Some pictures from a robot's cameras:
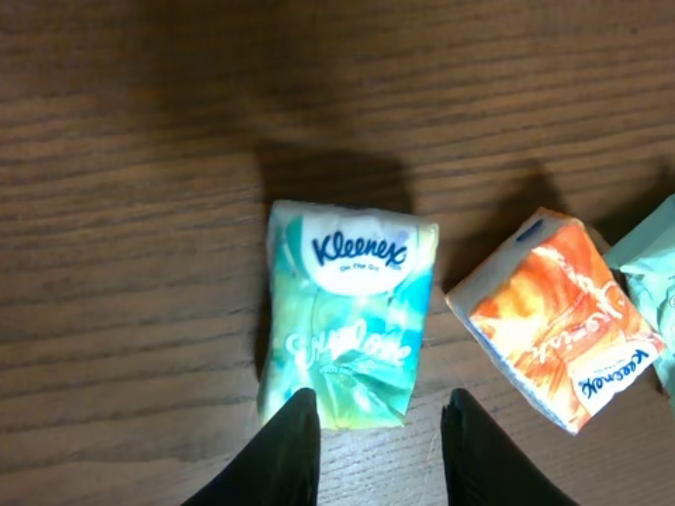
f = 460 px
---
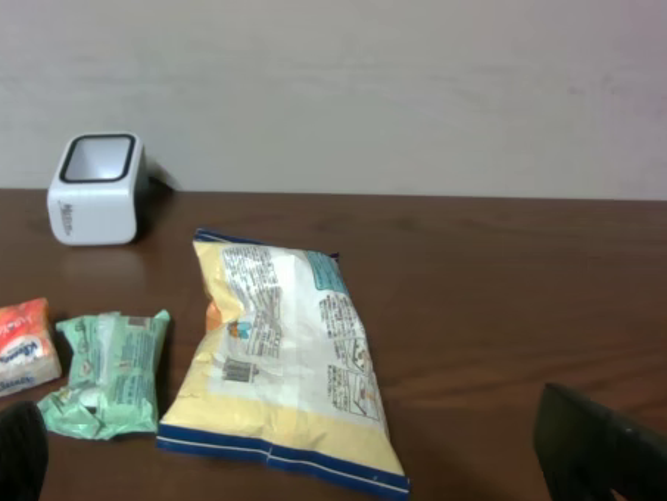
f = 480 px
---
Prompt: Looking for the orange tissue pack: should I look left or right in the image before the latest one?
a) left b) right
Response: b

